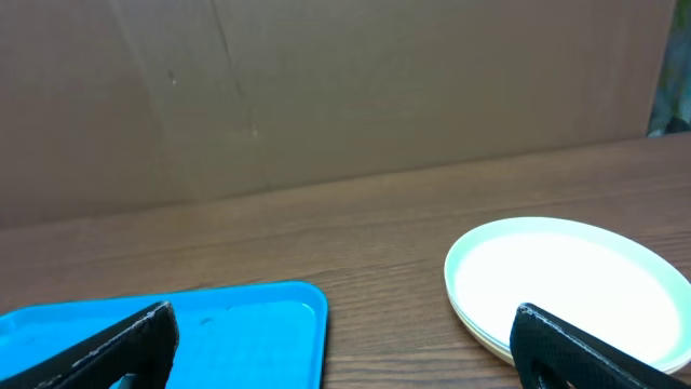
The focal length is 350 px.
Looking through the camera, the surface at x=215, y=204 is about 0.636 meters away.
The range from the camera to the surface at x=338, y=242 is 0.458 meters.
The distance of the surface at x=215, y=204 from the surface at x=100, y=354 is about 0.599 meters.
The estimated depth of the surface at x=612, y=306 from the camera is 0.291 meters.
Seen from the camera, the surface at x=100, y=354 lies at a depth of 0.067 meters.
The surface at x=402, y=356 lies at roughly 0.291 meters from the camera.
